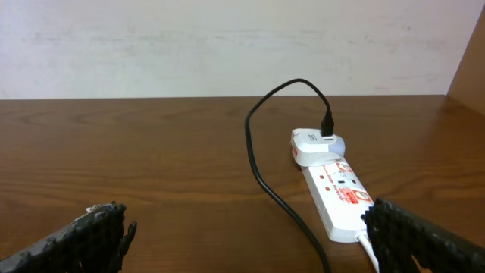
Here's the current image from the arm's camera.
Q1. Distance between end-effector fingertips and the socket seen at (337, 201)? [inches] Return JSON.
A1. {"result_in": 8.9}

